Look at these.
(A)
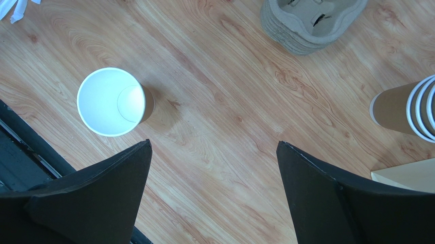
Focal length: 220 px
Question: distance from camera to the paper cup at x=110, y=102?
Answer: 345 mm.

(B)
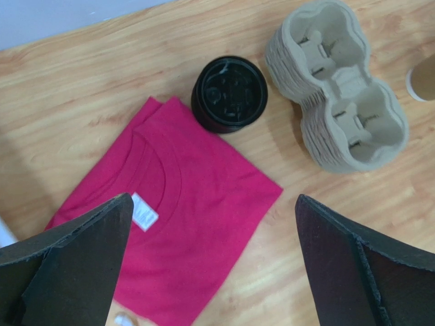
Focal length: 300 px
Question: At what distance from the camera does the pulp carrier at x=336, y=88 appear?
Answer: 355 mm.

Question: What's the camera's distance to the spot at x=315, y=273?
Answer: 121 mm.

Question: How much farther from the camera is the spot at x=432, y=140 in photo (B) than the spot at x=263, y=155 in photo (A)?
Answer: 124 mm.

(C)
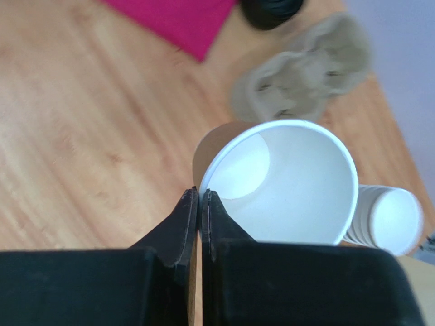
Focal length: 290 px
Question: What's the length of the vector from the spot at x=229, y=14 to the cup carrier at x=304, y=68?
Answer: 159 mm.

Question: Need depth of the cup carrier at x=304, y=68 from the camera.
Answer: 403 mm.

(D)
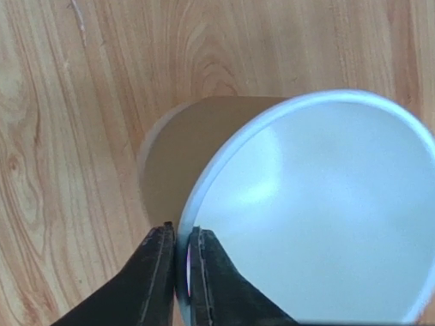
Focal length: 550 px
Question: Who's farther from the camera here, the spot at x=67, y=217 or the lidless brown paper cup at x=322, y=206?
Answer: The spot at x=67, y=217.

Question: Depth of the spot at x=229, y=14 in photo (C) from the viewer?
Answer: 463 mm.

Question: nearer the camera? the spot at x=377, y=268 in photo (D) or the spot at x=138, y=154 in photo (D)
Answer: The spot at x=377, y=268 in photo (D).

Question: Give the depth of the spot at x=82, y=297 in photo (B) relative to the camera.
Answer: 94 mm.

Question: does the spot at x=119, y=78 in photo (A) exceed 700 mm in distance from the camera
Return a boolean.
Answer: False

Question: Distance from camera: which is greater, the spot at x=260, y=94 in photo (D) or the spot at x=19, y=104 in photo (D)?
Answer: The spot at x=260, y=94 in photo (D).

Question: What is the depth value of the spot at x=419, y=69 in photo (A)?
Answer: 359 mm.

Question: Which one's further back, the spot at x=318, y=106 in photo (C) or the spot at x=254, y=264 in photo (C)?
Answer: The spot at x=318, y=106 in photo (C).

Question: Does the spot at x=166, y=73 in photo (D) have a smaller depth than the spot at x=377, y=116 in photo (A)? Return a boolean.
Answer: True

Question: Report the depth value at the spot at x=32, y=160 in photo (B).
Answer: 369 mm.

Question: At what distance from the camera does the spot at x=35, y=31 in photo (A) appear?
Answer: 366 mm.

